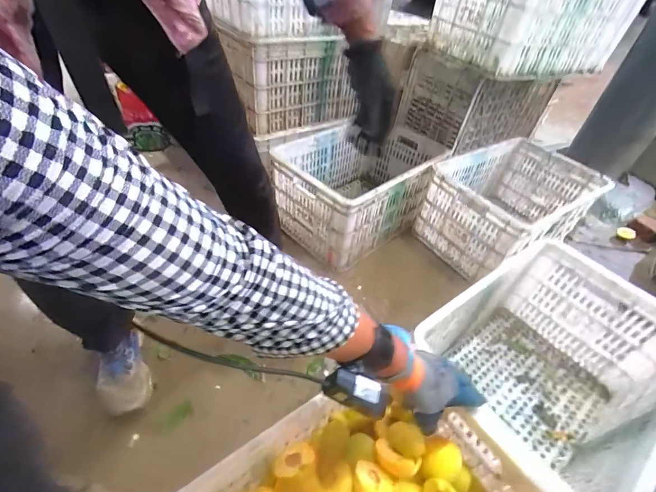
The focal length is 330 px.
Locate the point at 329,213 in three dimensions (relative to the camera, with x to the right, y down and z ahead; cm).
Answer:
(0.4, -8.9, 90.1)

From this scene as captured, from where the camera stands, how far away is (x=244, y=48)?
0.810m

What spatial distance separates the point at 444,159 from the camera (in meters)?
1.006

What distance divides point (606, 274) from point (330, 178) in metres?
0.835

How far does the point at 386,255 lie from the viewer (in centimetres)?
111.6

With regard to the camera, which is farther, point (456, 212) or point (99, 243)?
point (456, 212)

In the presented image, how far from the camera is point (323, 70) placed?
0.947 meters

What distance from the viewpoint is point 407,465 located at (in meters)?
0.486

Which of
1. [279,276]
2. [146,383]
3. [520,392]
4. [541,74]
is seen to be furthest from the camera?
[541,74]

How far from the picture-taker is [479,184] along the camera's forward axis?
120.2 centimetres

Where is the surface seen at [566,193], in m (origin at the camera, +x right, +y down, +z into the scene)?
(0.781, -0.174, 1.089)

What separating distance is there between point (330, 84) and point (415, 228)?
0.547 m

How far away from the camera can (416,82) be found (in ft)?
3.502

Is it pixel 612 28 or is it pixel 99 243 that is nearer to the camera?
pixel 99 243

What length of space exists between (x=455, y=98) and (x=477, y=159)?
0.685ft

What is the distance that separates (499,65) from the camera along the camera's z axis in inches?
30.97

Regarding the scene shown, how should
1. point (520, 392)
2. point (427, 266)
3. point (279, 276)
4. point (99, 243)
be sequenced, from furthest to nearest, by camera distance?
point (427, 266) → point (520, 392) → point (279, 276) → point (99, 243)

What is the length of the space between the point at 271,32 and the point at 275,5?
2.25 inches

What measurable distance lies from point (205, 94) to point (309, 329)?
0.375 m

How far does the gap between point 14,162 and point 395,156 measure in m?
1.165

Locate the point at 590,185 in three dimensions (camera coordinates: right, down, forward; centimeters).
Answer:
(79.6, -18.5, 100.7)

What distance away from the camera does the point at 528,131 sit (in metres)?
1.297

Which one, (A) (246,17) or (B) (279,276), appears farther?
(A) (246,17)
